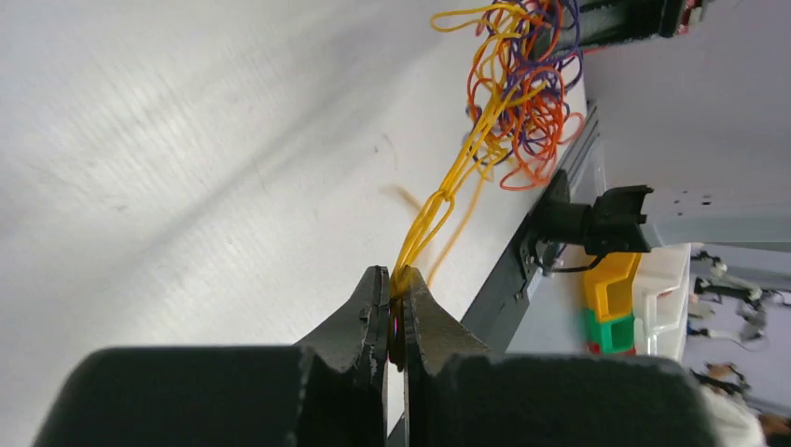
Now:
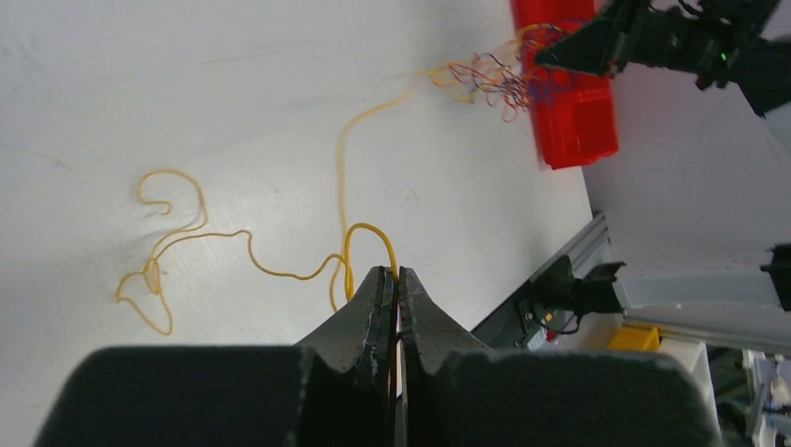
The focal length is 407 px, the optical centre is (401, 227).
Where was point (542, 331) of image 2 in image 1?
[539, 269]
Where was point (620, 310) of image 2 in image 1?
[647, 250]
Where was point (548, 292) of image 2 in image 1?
[548, 224]
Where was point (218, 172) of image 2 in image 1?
out of view
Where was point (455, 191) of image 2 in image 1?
[441, 119]
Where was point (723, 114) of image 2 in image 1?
out of view
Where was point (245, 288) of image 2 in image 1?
hidden
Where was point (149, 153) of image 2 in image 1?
out of view
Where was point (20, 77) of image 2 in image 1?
out of view
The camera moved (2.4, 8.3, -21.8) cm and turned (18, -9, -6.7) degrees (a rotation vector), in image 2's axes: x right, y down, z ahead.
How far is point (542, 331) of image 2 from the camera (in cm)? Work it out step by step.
Same point in image 1: (539, 269)
Lens distortion: small
Corrected for the turn = (539, 269) rotated by (-18, 9, 6.7) degrees = (618, 440)
Parallax in y = 440 - 331 = 109 px
Pixels from centre = 440 - 227 = 213 px
Depth = (focal length * move down - pixels from centre * move ahead) / parallax = (407 * 8.3 - 213 * (-21.8)) / 109 = (3378.1 - (-4643.4)) / 109 = 8021.5 / 109 = 73.6 cm
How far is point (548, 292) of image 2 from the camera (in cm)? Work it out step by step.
Same point in image 1: (548, 224)
Lens distortion: small
Corrected for the turn = (548, 224) rotated by (-18, 9, 6.7) degrees = (628, 385)
Parallax in y = 385 - 292 = 93 px
Pixels from centre = 385 - 227 = 158 px
Depth = (focal length * move down - pixels from centre * move ahead) / parallax = (407 * 8.3 - 158 * (-21.8)) / 93 = (3378.1 - (-3444.4)) / 93 = 6822.5 / 93 = 73.4 cm
